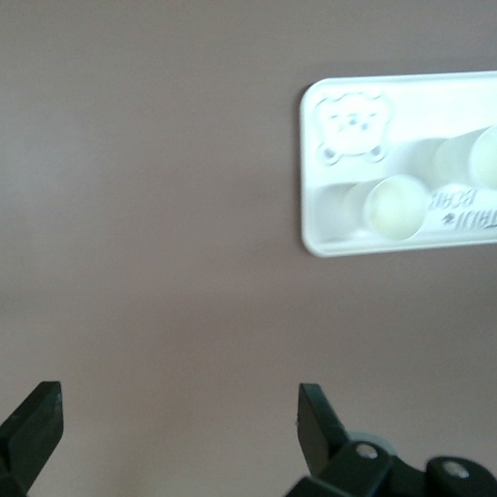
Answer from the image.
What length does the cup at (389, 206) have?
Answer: 0.097 m
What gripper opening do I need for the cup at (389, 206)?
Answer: 0.068 m
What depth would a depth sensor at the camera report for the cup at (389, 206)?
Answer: 0.467 m
